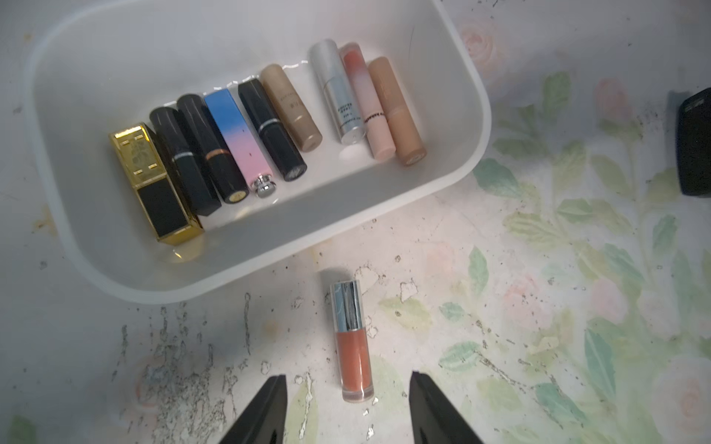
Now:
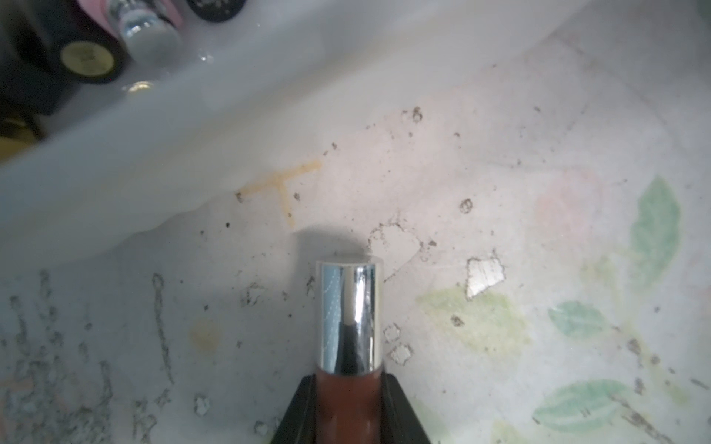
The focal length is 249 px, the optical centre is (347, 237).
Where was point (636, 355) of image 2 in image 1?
[480, 328]
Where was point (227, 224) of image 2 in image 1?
[286, 267]
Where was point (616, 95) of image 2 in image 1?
[453, 213]
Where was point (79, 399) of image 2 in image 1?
[192, 368]
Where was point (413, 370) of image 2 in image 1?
[378, 341]
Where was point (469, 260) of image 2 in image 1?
[401, 283]
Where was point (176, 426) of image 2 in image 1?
[248, 382]
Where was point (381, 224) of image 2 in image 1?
[360, 267]
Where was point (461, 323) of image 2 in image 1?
[400, 314]
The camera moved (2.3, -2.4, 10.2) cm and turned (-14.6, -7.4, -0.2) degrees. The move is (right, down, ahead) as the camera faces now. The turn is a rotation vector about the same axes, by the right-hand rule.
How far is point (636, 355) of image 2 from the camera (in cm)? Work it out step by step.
Same point in image 1: (480, 328)
Lens distortion: small, but non-square pixels can throw off triangulation
Depth ~ 9.4 cm
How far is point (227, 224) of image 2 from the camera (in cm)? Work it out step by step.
Same point in image 1: (286, 267)
Lens distortion: small
Corrected for the turn = (286, 267) rotated by (14.6, 7.4, 0.2) degrees = (319, 203)
Disparity in x = 319 - 227 = 92 px
Pixels from centre = 319 - 347 = -28 px
Depth = (focal length * move right - pixels from centre * move ahead) / disparity = (249 * 2.3 - (-28) * 10.2) / 92 = (572.7 - (-285.6)) / 92 = 858.3 / 92 = 9.3 cm
